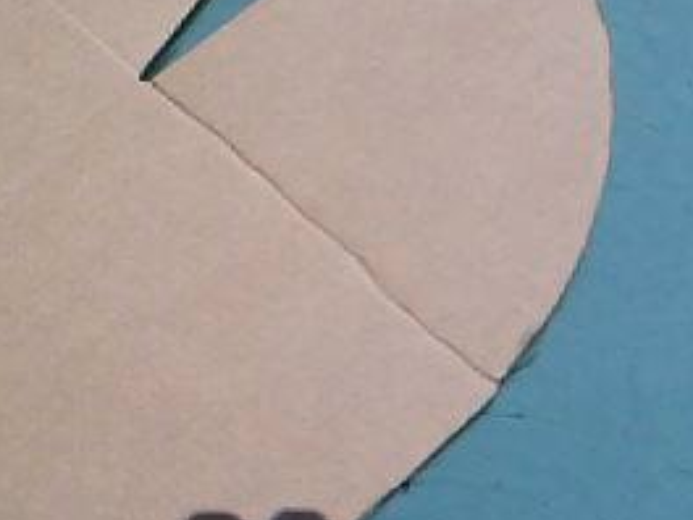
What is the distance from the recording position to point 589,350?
25.5 cm

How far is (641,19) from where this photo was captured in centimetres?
29.4

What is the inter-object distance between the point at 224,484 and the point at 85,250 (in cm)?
5.6

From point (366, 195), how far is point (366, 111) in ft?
0.068

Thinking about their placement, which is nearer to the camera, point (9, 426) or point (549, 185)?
point (9, 426)

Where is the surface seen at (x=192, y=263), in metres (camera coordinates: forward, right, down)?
(0.257, -0.031, 0.001)

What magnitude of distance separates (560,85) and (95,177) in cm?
10.1

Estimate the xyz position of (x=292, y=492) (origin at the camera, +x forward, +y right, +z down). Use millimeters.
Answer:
(236, -10, 42)

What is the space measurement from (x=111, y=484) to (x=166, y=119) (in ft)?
0.265

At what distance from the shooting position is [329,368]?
0.248m

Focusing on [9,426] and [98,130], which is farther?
[98,130]

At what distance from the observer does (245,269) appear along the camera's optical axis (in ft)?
0.843

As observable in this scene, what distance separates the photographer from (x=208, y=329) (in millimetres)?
250

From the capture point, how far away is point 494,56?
0.938 ft

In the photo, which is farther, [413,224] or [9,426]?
[413,224]

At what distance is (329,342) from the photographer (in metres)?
0.251

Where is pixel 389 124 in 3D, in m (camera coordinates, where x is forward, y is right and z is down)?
(0.276, 0.009, -0.029)

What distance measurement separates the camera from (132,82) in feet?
0.906

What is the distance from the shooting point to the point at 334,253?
26.0cm

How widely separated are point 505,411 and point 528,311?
0.071 feet

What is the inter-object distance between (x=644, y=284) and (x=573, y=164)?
0.097 feet
